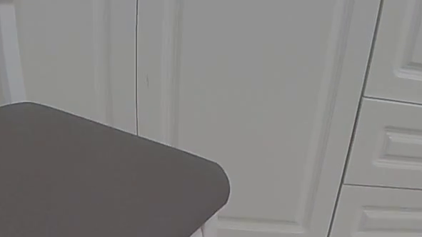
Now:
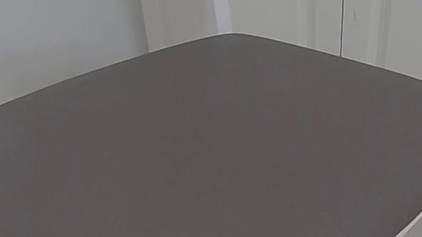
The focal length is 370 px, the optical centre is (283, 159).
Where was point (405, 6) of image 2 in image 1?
[193, 70]
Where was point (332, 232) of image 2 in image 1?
out of view
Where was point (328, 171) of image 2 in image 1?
out of view
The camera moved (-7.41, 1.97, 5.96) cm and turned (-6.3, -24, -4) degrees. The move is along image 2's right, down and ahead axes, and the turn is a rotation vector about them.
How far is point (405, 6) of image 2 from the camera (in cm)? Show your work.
Match in image 1: (193, 70)
Lens distortion: too large to triangulate
Depth by eye ≈ 53.9 cm
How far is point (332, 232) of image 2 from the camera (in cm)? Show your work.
Match in image 1: out of view, so can't triangulate
Depth by eye ≈ 17.9 cm
